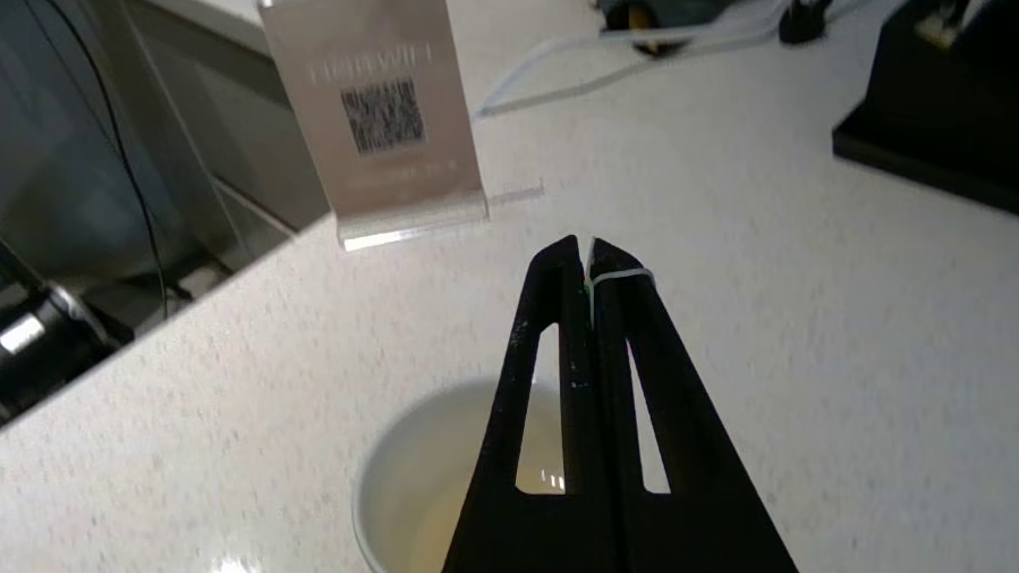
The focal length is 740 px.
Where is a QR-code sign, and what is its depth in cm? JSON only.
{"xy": [381, 108], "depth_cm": 42.1}
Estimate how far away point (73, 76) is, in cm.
135.6
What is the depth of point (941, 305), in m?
0.382
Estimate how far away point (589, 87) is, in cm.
56.0
